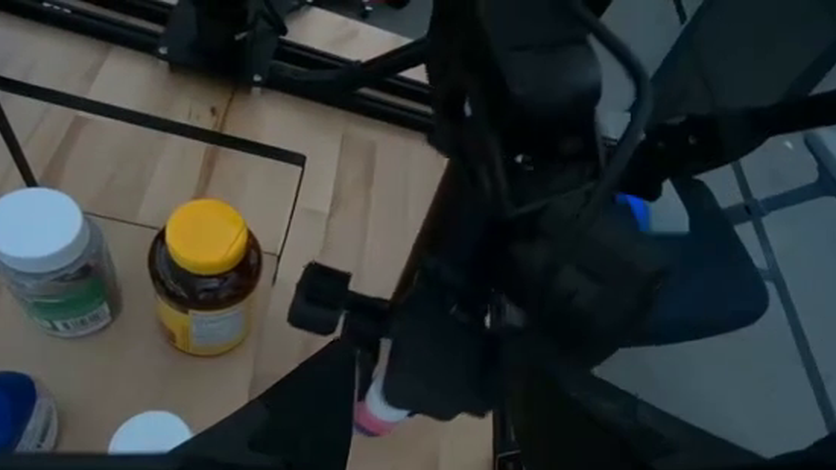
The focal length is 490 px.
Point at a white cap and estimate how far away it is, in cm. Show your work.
Location: (34, 222)
Opposite edges: (36, 189), (36, 273)
Size in the image = 273 - 189 = 84 px
Real size ≈ 5.2 cm
Distance from the camera = focal length · real size / size in the image = 490 · 5.2 / 84 = 30.3 cm
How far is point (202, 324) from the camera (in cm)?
33.4
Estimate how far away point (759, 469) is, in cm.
4.4
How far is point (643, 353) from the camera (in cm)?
163.5
